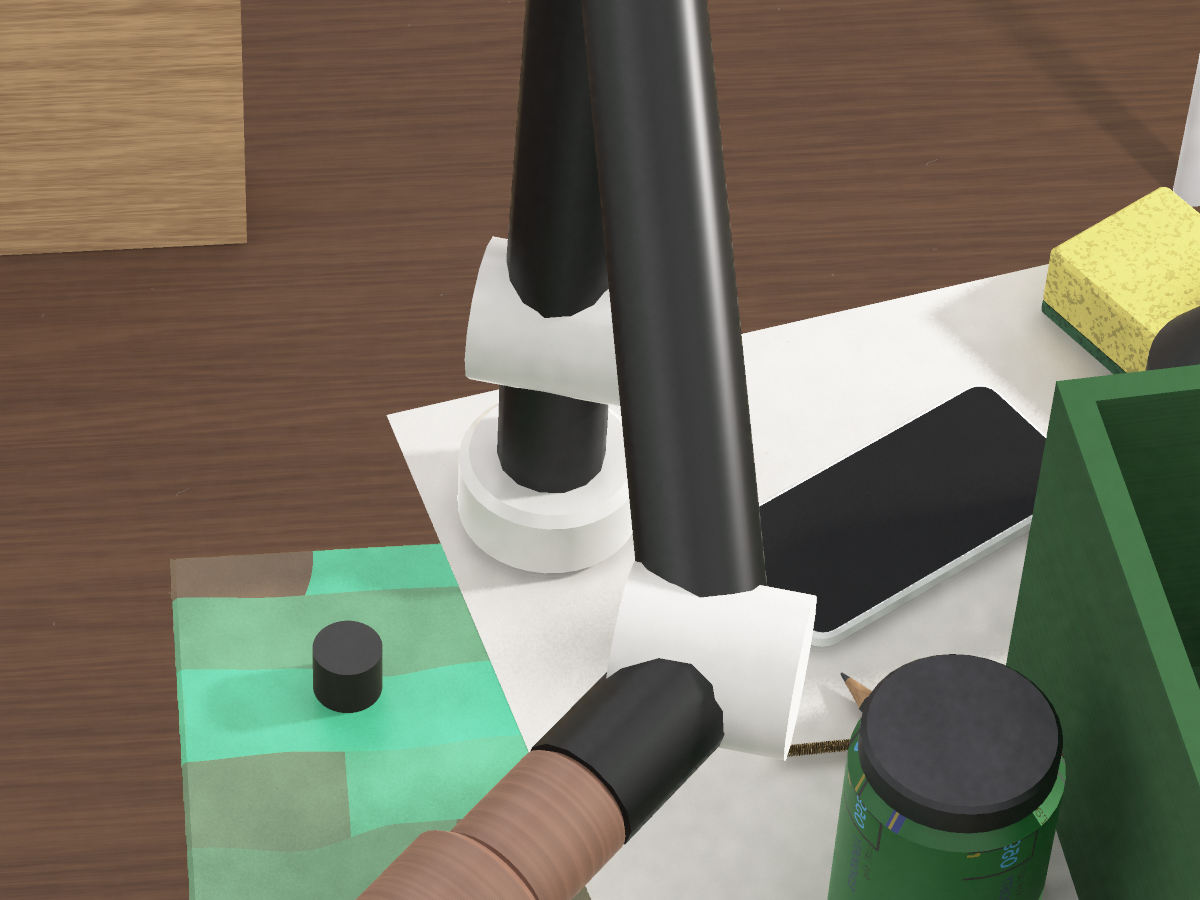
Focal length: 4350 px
1. Judge whether the jar at (950, 786) lies more than 2 m away from the camera.
No.
2. how far away is the cylinder at (347, 666) from the camera in this shot
Tell me briefly.
About 1.68 m from the camera.
3. depth of the phone at (904, 511)
Tell me briefly.
1.77 m, roughly.
4. How far is the phone at (904, 511) located from the cylinder at (347, 666)? Answer in a sentence.
They're about 0.24 m apart.
5. How far away does the spot at (714, 668) sit from the point where this was shot? Tell me briefly.
Roughly 1.42 m.
6. camera to the spot at (479, 253) distance pls
Answer in a sentence.
It's 3.14 m away.
7. Taking depth into account, what's the distance between the spot at (602, 35) and the jar at (950, 786)? Answer in a sentence.
They're about 0.29 m apart.
